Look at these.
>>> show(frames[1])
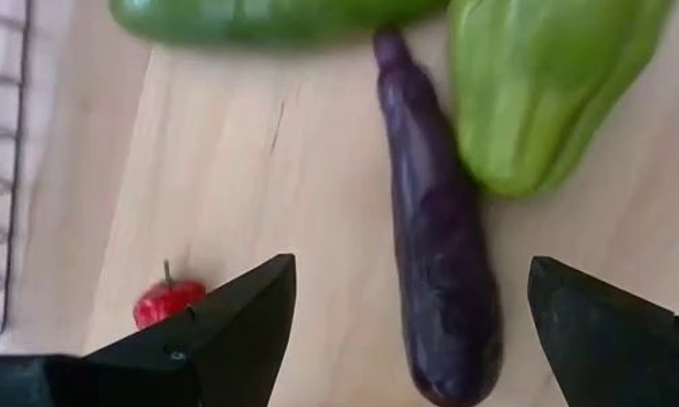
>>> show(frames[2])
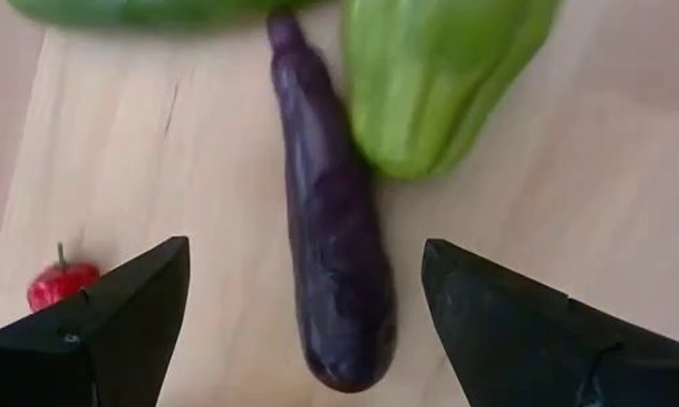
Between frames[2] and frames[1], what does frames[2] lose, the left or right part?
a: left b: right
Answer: a
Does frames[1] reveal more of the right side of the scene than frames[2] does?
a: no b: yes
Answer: a
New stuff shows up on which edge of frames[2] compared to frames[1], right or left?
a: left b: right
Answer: b
